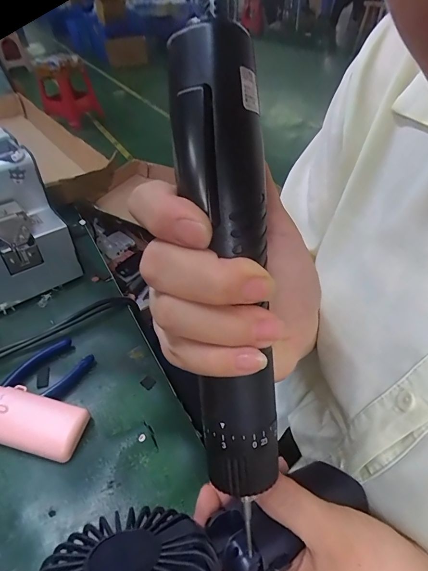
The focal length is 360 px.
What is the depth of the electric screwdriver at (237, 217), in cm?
16.2
